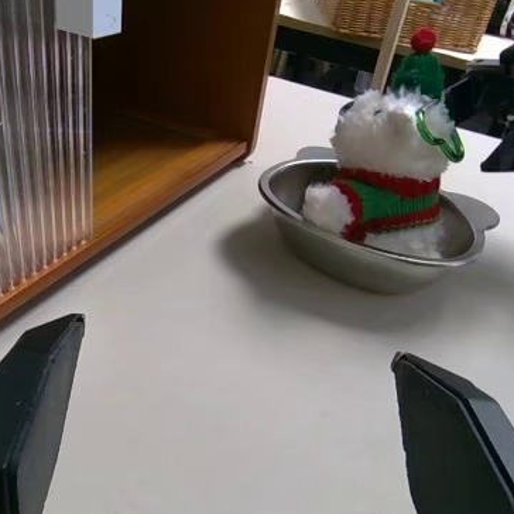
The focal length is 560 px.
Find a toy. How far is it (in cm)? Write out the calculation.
Position in the image: (380, 202)
Opposite edges: (337, 126), (460, 151)
Span in pixels = sqrt((460 - 337)**2 + (151 - 126)**2) = 126 px
Real span ~ 7.6 cm
Distance = focal length * real span / span in pixels = 560 * 7.6 / 126 = 33.8 cm
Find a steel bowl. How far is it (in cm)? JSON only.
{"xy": [380, 271], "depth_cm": 33.6}
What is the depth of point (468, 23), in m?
1.062
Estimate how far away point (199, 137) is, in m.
0.469
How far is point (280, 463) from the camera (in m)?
0.243
